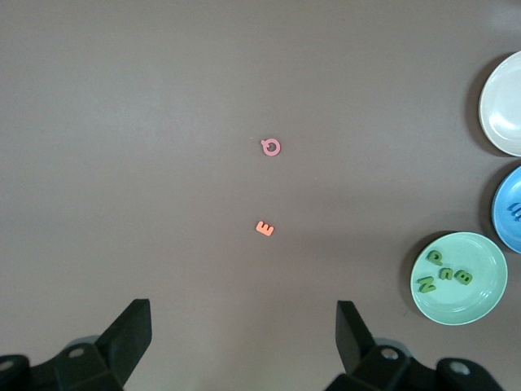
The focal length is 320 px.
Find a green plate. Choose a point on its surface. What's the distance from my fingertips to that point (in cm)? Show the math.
Where the fingertips would meet: pixel (243, 318), depth ≈ 16.4 cm
Green plate: pixel (476, 305), depth ≈ 66.1 cm
Ahead = object depth − fingertip depth = 66.1 − 16.4 = 49.7 cm
Right of the fingertips ≈ 46.2 cm
Down from the fingertips ≈ 16.4 cm
Total distance = √(ahead² + right² + down²) = √(49.7² + 46.2² + 16.4²) = 69.8 cm
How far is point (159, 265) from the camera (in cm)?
64.4
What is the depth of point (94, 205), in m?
0.623
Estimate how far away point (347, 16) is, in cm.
58.1
